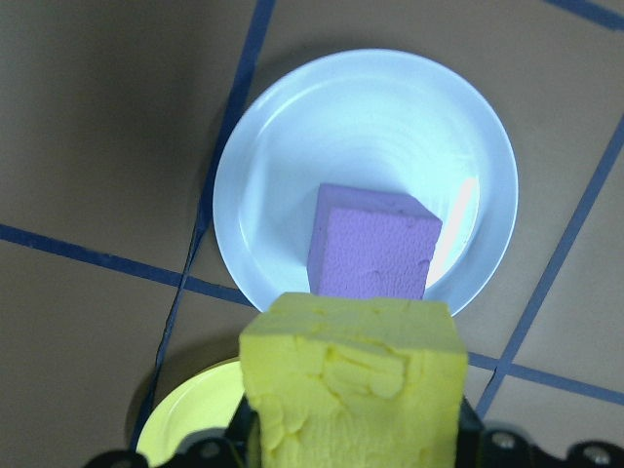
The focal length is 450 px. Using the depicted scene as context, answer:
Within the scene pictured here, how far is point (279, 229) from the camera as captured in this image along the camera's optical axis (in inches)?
11.31

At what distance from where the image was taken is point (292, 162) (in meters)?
0.276

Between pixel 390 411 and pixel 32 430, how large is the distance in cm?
32.0

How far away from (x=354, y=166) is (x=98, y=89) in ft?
0.515

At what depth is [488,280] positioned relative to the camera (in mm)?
295

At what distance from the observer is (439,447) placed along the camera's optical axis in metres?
0.117

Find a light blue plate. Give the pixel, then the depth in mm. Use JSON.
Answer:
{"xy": [293, 146], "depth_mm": 273}

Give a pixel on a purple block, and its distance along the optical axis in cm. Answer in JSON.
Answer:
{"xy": [372, 243], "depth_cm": 23.1}

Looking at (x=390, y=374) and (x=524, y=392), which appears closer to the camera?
(x=390, y=374)

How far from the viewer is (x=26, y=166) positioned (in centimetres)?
27.2

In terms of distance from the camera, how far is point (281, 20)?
25.8 cm

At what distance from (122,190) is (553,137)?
0.901ft

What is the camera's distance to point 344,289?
238 mm

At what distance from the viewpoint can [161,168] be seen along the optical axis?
10.91 inches

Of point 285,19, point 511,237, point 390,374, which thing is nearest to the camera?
point 390,374

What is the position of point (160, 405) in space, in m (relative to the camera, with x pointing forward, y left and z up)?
(0.309, 0.107, -0.118)

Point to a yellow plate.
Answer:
(180,433)

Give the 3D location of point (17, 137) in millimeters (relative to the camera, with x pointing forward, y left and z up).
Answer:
(267, 178, 57)

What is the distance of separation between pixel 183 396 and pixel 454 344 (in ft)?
0.815

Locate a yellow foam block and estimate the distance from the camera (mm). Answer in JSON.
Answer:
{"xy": [351, 381], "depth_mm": 117}

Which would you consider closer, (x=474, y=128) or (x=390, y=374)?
(x=390, y=374)
